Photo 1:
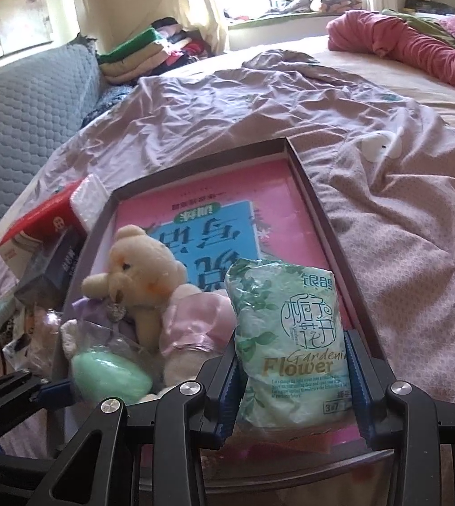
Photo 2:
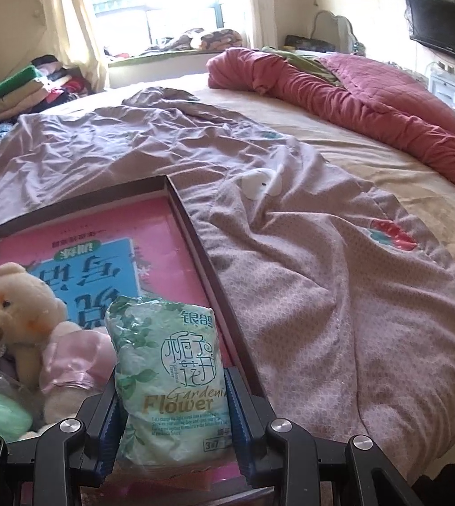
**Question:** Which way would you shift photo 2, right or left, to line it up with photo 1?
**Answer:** right

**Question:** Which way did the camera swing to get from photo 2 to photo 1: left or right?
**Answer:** left

